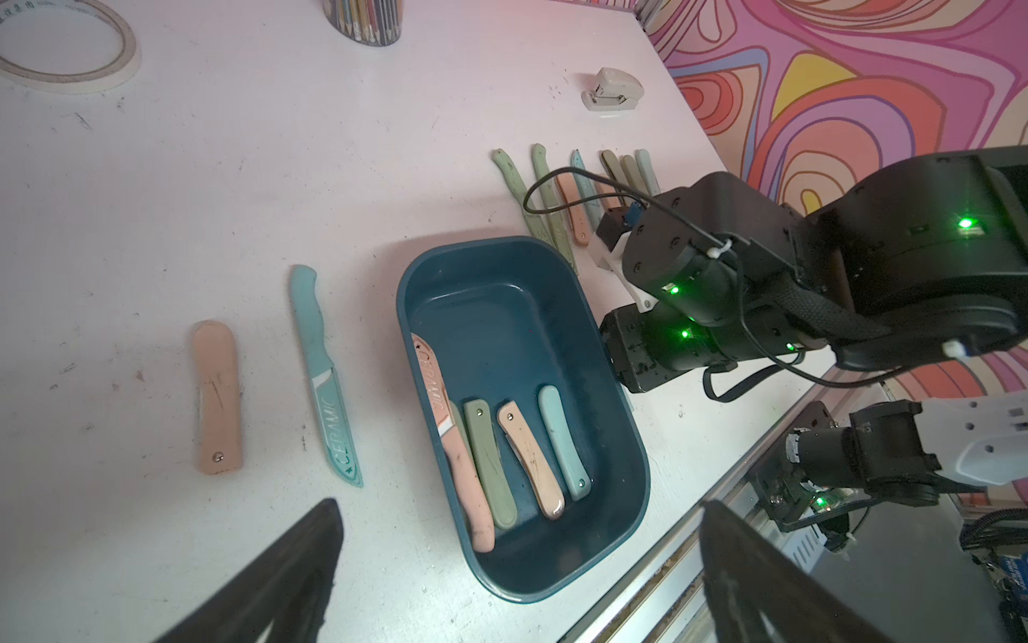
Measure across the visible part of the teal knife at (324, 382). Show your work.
True size ≈ 16.4 cm
Opposite edges: (298, 264), (347, 481)
Size in the image = √((347 - 298)² + (481 - 264)²) = 222 px
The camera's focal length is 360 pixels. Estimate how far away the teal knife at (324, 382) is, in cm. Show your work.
Distance from the camera = focal length × true size / size in the image = 360 × 16.4 / 222 = 26.6 cm
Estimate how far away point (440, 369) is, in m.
0.304
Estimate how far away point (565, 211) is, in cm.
43.5
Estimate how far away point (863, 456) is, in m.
0.364
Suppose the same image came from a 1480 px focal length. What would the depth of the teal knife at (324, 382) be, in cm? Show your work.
Distance from the camera = focal length × true size / size in the image = 1480 × 16.4 / 222 = 109.3 cm
